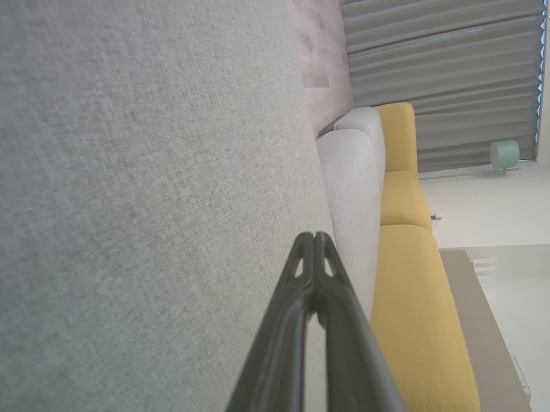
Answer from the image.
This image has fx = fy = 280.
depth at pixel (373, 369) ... 5 cm
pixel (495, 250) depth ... 167 cm
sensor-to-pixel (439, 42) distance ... 291 cm
